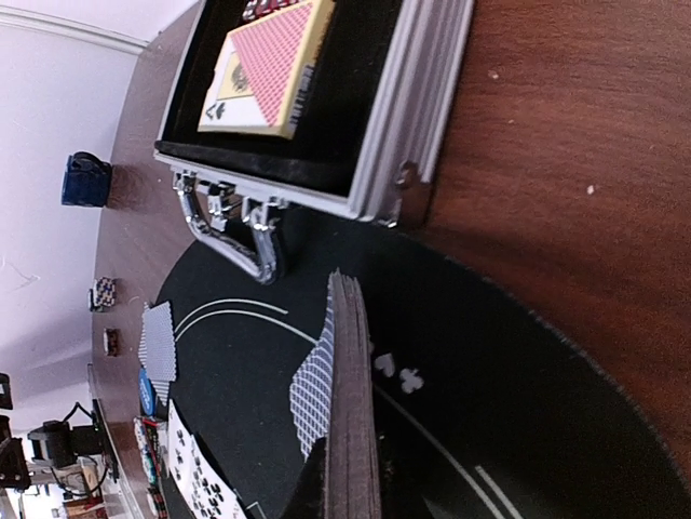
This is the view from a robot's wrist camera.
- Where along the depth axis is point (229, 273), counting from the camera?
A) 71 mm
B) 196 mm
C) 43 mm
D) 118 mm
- B)
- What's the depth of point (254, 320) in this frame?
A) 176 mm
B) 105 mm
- A)
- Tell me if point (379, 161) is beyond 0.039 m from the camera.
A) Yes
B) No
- A)
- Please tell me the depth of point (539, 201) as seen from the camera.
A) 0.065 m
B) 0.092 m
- B)
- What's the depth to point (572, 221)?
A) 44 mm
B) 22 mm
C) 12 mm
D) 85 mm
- D)
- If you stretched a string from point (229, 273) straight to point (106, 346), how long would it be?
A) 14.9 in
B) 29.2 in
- A)
